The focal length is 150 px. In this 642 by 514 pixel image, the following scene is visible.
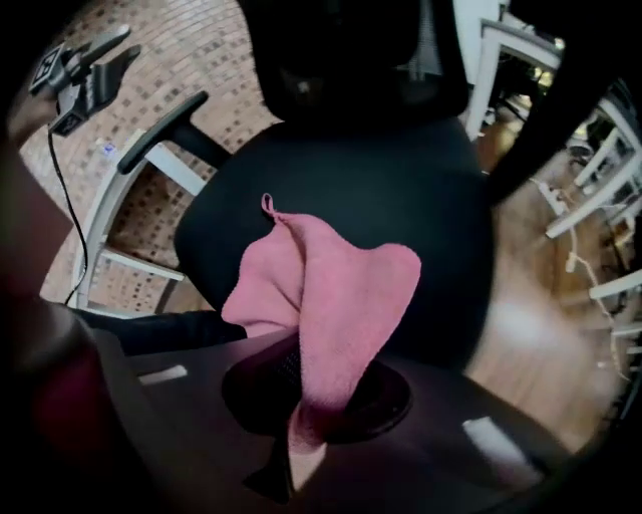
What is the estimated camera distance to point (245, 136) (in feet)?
2.766

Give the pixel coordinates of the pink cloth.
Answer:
(336,285)
